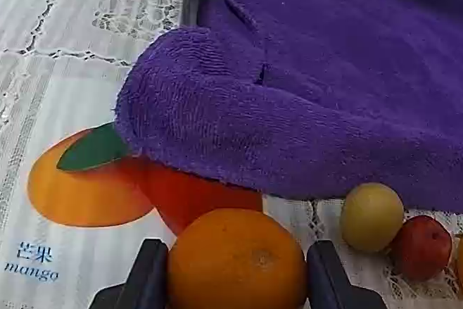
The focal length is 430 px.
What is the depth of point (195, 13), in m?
0.195
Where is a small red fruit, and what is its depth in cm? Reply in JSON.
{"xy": [420, 247], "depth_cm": 14.4}
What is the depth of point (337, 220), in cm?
16.1
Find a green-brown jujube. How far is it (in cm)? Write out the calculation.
Pixel: (371, 218)
Endpoints: (365, 253), (377, 183)
Apparent size = sqrt((377 - 365)^2 + (253 - 183)^2) = 71 px
True size ≈ 2.6 cm
Depth = focal length * true size / apparent size = 430 * 2.6 / 71 = 15.7 cm
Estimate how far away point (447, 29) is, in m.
0.313
